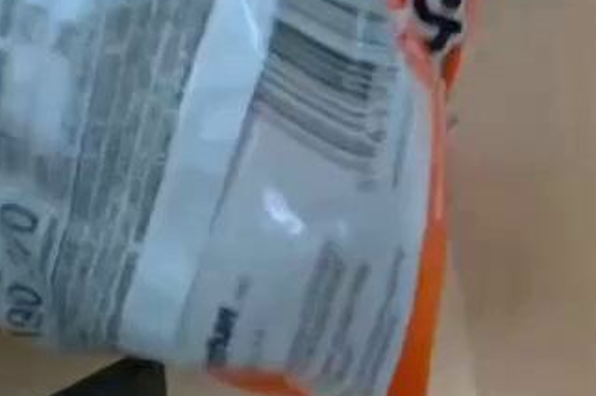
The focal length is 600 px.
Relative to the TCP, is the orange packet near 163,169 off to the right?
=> no
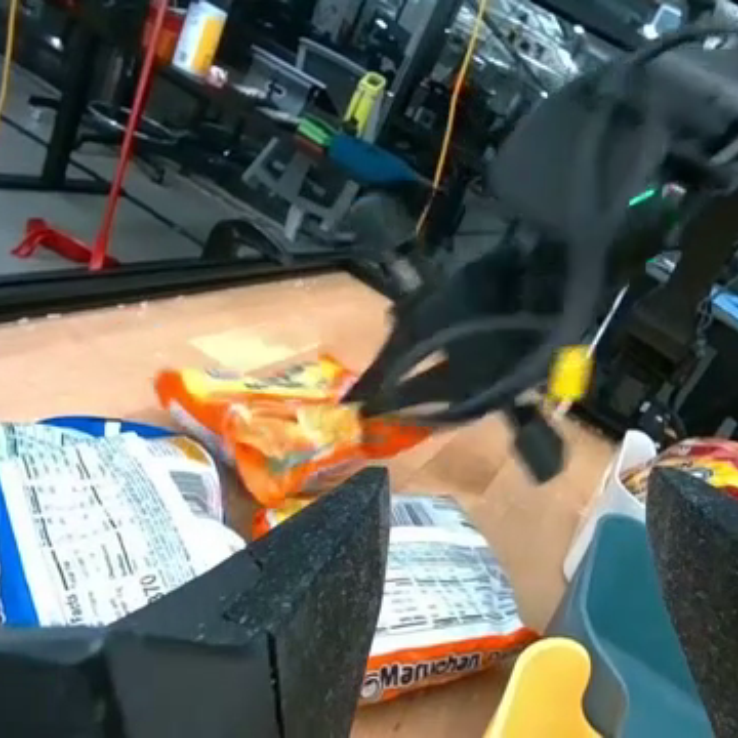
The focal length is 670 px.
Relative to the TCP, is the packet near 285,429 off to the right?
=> no
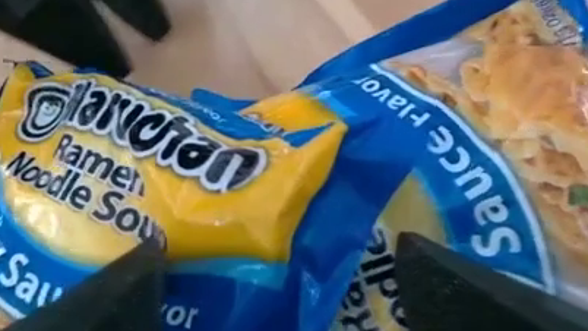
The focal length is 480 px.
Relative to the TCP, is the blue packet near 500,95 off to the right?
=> yes
